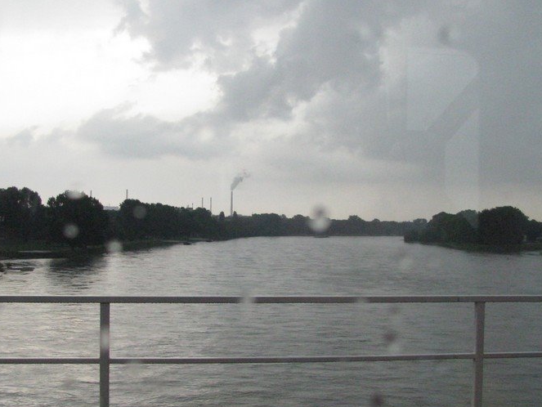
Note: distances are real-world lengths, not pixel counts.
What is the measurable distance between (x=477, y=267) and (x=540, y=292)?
20.9 meters

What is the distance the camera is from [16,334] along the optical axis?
28.6 metres

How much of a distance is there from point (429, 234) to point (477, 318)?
227 feet

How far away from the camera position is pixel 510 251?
70.1 meters

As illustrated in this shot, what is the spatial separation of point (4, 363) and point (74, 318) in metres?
30.6

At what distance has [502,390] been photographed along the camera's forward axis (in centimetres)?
1938

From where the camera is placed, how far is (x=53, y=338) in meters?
26.5

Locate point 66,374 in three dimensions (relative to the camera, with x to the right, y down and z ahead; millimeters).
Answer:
(-6020, 5050, 19859)

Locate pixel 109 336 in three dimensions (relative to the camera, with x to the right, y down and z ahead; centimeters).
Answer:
(-90, 74, 377)

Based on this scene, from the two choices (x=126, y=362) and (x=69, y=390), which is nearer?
(x=126, y=362)

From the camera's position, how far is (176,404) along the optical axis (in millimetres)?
15949

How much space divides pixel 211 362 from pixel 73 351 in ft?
70.0

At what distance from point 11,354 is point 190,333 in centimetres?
757

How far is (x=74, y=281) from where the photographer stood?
4674cm

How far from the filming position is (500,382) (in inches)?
808

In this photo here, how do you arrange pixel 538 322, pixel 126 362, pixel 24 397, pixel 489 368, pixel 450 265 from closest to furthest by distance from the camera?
pixel 126 362 < pixel 24 397 < pixel 489 368 < pixel 538 322 < pixel 450 265

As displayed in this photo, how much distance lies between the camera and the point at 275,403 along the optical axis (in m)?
16.7

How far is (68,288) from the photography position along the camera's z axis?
40425mm

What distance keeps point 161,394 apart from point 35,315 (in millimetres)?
19038

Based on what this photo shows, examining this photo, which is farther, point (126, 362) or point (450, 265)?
point (450, 265)

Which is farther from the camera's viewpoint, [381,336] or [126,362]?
[381,336]

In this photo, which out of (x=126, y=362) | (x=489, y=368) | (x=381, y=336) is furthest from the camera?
(x=381, y=336)

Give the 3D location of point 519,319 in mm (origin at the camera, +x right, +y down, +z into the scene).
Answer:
(13548, 6351, 36340)
